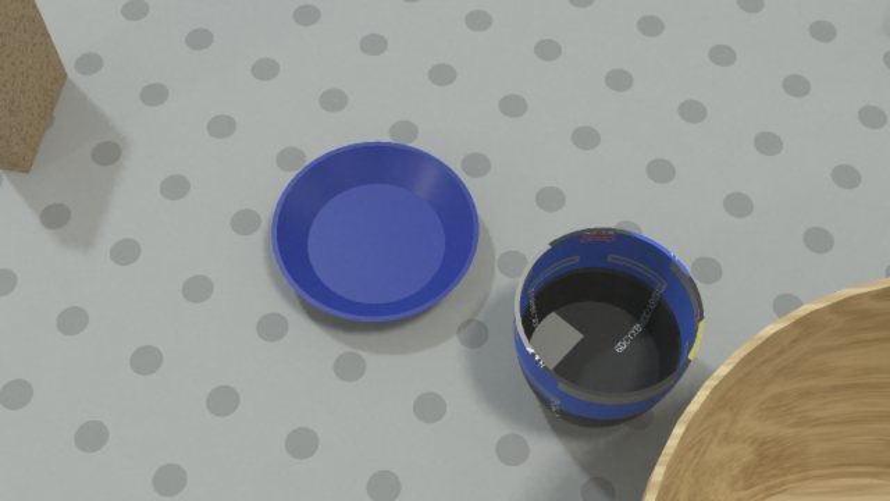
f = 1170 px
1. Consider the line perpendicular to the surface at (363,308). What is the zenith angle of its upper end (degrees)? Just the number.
44
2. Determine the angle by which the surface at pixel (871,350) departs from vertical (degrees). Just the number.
7
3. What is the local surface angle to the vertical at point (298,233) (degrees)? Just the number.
45
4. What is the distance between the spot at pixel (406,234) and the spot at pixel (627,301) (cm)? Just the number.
8.2
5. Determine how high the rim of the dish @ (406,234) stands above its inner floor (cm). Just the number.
1.0
